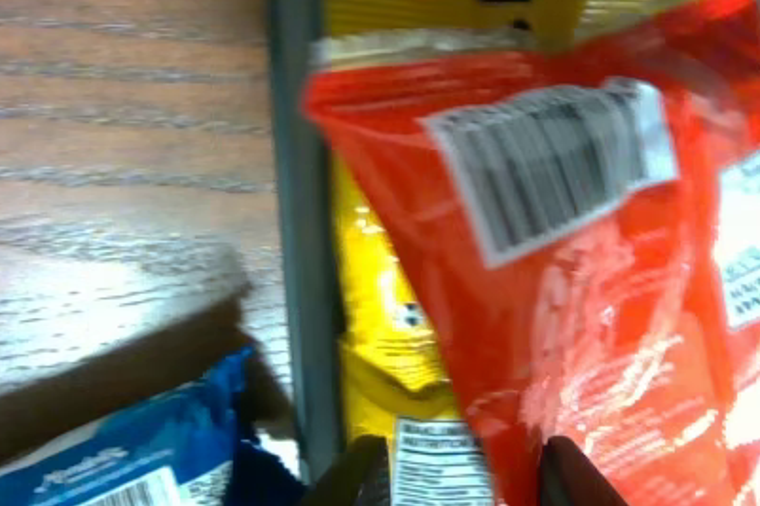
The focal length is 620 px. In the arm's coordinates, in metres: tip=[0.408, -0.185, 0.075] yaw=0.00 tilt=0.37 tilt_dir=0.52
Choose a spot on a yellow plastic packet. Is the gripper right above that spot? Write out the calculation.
Yellow plastic packet: at (368, 307)
Spot straight below the gripper: (387, 346)
Gap right in the image: about -0.004 m
Gap up in the image: about 0.009 m
Image right, in the arm's axes = (cos(yaw), sin(yaw)) = (cos(0.00), sin(0.00)) = (1.000, 0.000)
Image up, in the arm's axes = (-sin(yaw), cos(yaw)) = (0.000, 1.000)
Move = gap right * image right + gap up * image up = -0.004 * (1.000, 0.000) + 0.009 * (0.000, 1.000) = (-0.004, 0.009) m
Goal = tip + move = (0.408, -0.185) + (-0.004, 0.009) = (0.404, -0.176) m
Distance to move = sqrt((-0.004)^2 + 0.009^2) = 0.010 m
Lined up (within 0.02 m)? 0.010 < 0.02, so yes
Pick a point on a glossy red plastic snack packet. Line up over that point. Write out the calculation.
Glossy red plastic snack packet: at (605, 325)
Spot straight below the gripper: (387, 346)
Gap right in the image: about 0.026 m
Gap up in the image: about 0.020 m
Image right, in the arm's axes = (cos(yaw), sin(yaw)) = (cos(0.00), sin(0.00)) = (1.000, 0.000)
Image up, in the arm's axes = (-sin(yaw), cos(yaw)) = (0.000, 1.000)
Move = gap right * image right + gap up * image up = 0.026 * (1.000, 0.000) + 0.020 * (0.000, 1.000) = (0.026, 0.020) m
Goal = tip + move = (0.408, -0.185) + (0.026, 0.020) = (0.434, -0.165) m
Distance to move = sqrt(0.026^2 + 0.020^2) = 0.033 m
Already lined up (within 0.02 m)? 0.033 >= 0.02, so no
